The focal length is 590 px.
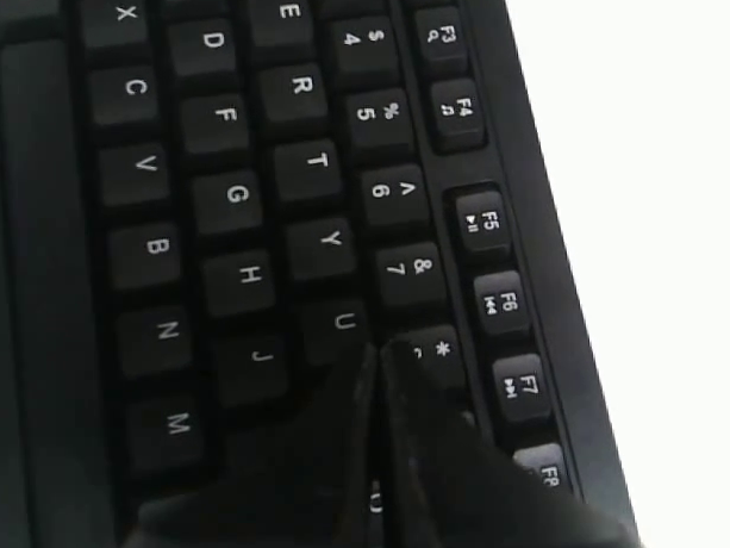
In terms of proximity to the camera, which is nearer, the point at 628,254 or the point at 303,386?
the point at 303,386

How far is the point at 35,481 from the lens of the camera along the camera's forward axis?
12.2cm

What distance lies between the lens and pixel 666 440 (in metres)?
0.14

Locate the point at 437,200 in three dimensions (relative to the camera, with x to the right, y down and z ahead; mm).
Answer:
(17, -17, 139)

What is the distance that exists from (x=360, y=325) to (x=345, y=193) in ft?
0.10

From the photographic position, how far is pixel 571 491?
13.0 centimetres

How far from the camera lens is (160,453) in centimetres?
12.3

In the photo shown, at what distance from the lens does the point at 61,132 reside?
5.22 inches

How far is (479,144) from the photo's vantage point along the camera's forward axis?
0.465ft

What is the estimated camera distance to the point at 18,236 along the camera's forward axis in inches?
5.10

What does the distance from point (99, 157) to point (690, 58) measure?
0.16 meters

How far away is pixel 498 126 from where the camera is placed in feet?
0.47

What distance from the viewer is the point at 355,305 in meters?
0.13

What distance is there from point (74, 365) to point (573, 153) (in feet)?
0.43

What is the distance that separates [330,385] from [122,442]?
5.5cm

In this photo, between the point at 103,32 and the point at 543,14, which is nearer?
the point at 103,32

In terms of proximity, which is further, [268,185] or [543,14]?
[543,14]

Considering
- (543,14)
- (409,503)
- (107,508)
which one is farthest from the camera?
(543,14)

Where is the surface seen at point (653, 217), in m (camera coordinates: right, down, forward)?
(0.077, -0.015, 0.156)

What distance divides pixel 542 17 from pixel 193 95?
98 mm

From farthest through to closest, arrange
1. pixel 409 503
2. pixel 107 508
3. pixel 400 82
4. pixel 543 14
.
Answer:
1. pixel 543 14
2. pixel 400 82
3. pixel 107 508
4. pixel 409 503

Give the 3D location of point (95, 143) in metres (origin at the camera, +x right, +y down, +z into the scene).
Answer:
(-0.061, -0.030, 0.135)

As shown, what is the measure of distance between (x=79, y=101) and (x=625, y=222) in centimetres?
13.8
